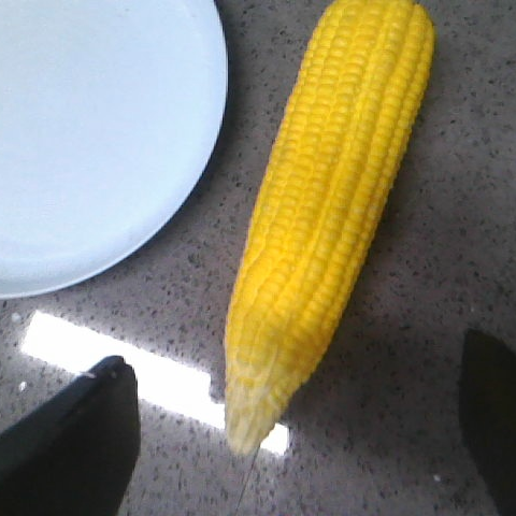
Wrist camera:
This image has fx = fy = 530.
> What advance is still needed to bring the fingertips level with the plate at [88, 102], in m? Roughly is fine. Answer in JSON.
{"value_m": 0.16}
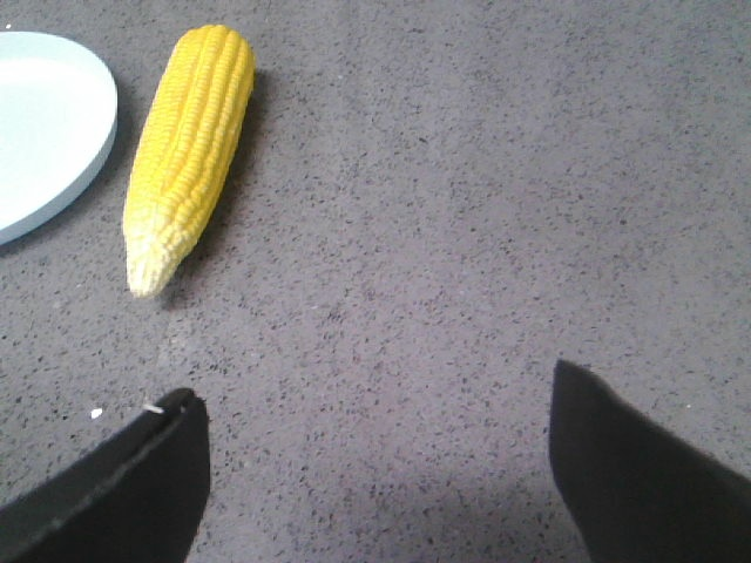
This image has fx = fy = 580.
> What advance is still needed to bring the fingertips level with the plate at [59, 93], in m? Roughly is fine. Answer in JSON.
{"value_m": 0.30}
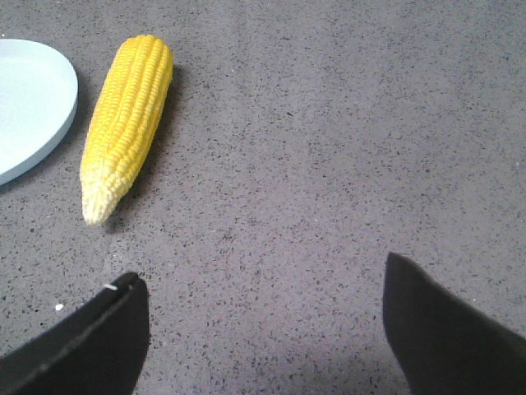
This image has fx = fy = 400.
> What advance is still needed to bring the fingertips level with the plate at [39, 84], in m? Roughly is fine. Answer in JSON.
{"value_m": 0.30}
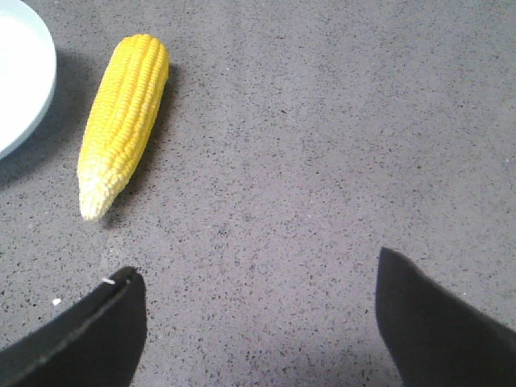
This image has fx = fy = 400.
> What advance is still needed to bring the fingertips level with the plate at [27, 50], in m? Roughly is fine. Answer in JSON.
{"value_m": 0.32}
